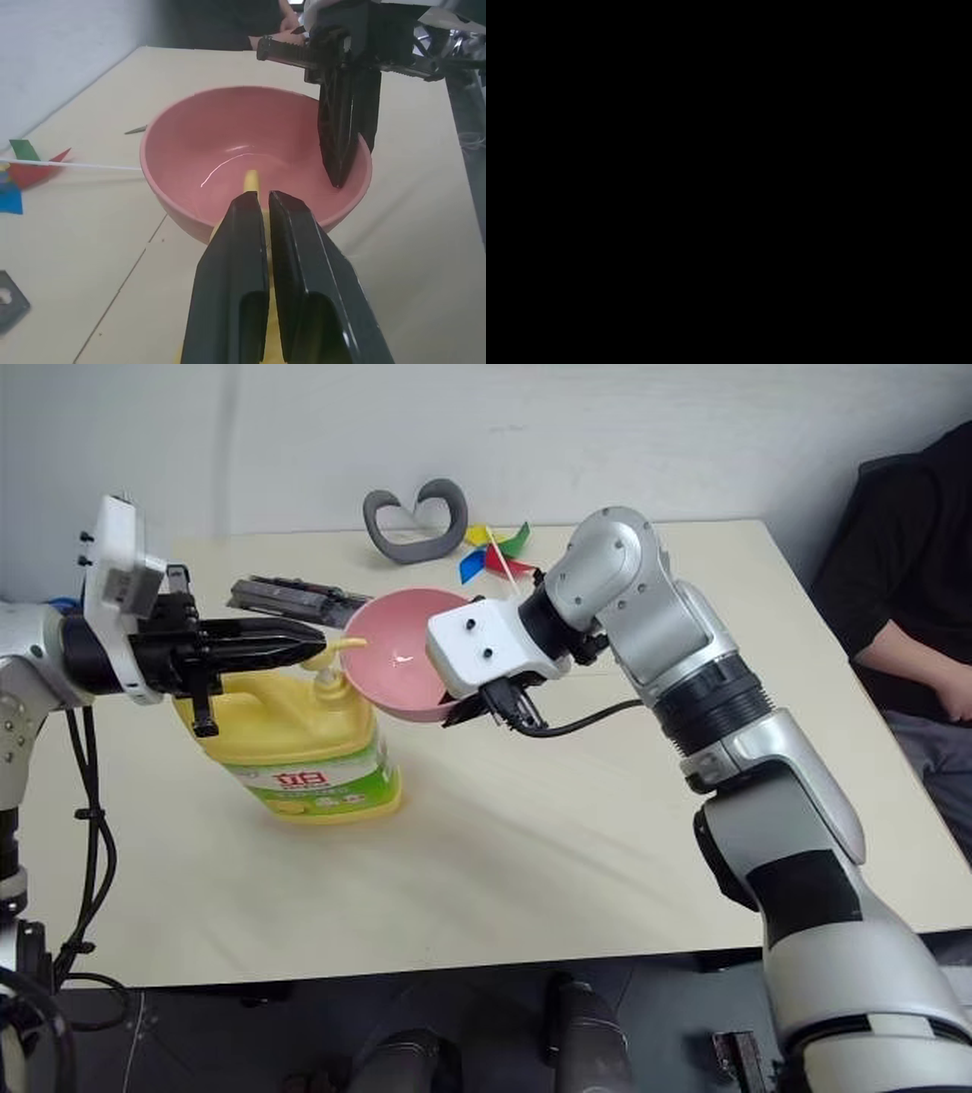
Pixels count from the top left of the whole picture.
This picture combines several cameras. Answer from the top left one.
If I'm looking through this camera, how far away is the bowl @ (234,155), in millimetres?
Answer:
223 millimetres
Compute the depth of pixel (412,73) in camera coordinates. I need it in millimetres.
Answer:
166 millimetres
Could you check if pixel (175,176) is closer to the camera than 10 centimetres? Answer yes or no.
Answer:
no
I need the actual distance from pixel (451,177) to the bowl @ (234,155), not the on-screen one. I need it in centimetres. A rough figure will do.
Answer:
31 centimetres
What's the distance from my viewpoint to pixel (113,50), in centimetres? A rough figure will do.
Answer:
74 centimetres
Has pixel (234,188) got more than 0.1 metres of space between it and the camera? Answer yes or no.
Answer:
yes
